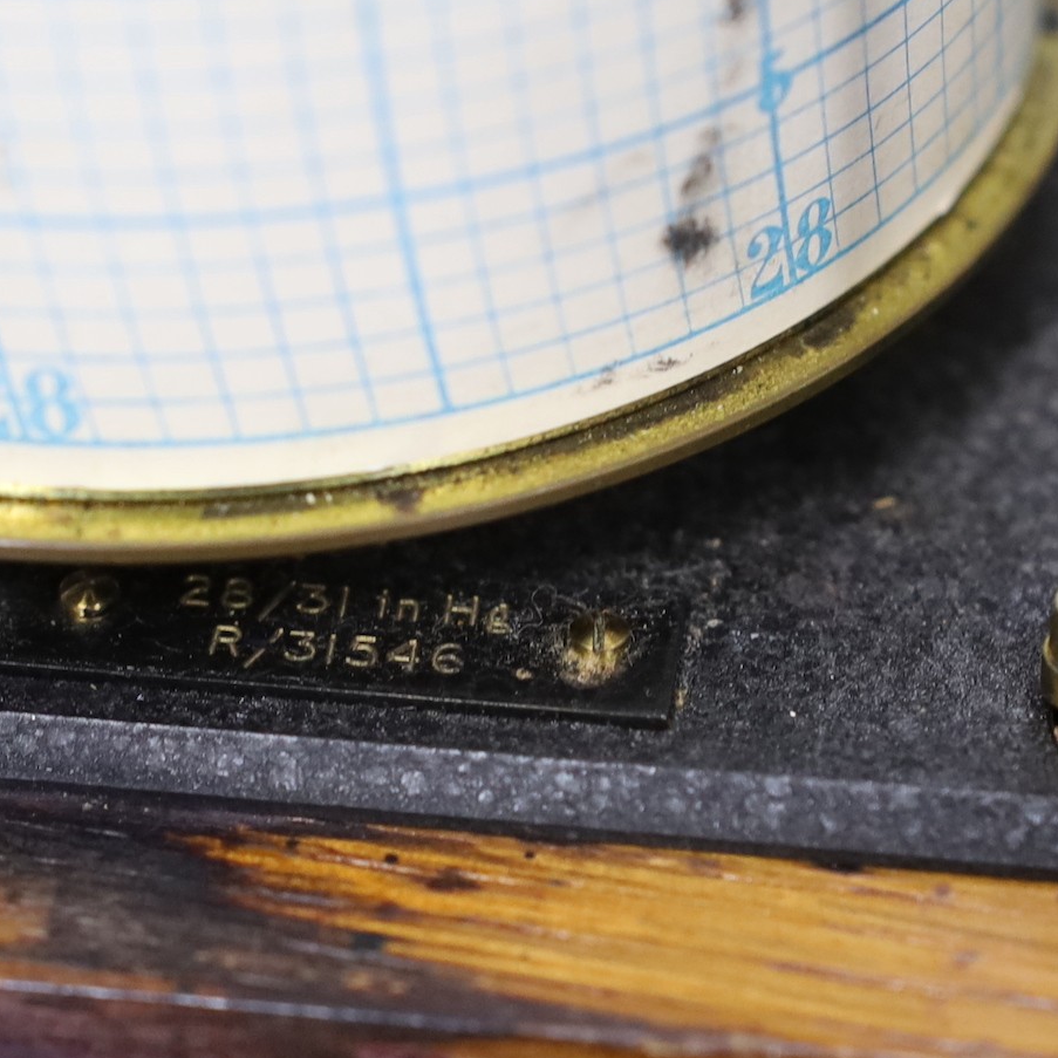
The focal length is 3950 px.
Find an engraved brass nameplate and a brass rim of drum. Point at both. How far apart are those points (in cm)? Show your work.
Engraved brass nameplate: pixel (363, 641), depth ≈ 21.6 cm
Brass rim of drum: pixel (240, 510), depth ≈ 20.4 cm
Difference across the image ≈ 0.9 cm
Depth difference = 21.6 - 20.4 = 1.2 cm
Distance = √(difference across the image² + depth difference²) = √(0.9² + 1.2²) = 1.5 cm
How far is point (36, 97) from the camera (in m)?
0.19
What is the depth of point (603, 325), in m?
0.20
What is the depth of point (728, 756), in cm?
21.0
